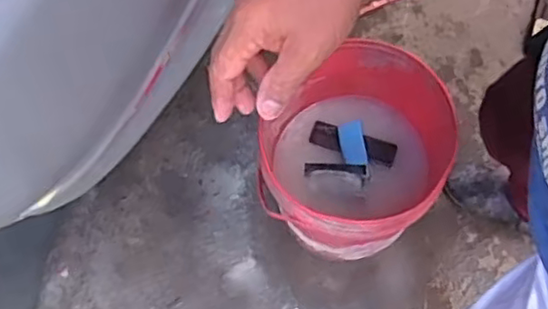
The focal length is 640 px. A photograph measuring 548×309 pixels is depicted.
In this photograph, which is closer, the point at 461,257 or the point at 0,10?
the point at 0,10

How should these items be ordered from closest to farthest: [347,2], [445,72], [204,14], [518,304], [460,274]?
[347,2] → [518,304] → [204,14] → [460,274] → [445,72]

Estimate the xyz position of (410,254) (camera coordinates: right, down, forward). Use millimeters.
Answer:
(274, 200, 1266)

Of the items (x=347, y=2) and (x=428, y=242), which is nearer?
(x=347, y=2)

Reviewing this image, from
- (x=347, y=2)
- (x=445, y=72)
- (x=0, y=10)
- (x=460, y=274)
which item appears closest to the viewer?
(x=0, y=10)

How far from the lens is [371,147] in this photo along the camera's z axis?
114.6cm

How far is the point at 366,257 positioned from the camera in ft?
4.150

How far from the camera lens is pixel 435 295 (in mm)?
1236

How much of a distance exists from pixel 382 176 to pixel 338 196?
0.286 ft

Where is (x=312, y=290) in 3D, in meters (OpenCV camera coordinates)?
(0.077, 0.266, 1.260)

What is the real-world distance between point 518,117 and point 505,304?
0.327 meters

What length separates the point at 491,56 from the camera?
143.0 cm

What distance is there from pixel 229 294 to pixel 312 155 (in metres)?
0.335

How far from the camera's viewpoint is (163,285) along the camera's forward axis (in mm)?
1278

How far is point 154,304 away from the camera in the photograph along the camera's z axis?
49.91 inches

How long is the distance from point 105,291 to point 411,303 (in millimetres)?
588

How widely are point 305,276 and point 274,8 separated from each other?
922 millimetres

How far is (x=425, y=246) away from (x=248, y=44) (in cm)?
94.1

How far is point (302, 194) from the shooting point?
113.7 cm

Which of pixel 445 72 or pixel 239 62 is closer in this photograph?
pixel 239 62

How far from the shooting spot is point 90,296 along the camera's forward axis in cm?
127.1

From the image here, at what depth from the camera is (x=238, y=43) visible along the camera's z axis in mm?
423

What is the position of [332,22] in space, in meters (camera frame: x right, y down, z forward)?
(0.038, -0.086, 0.414)
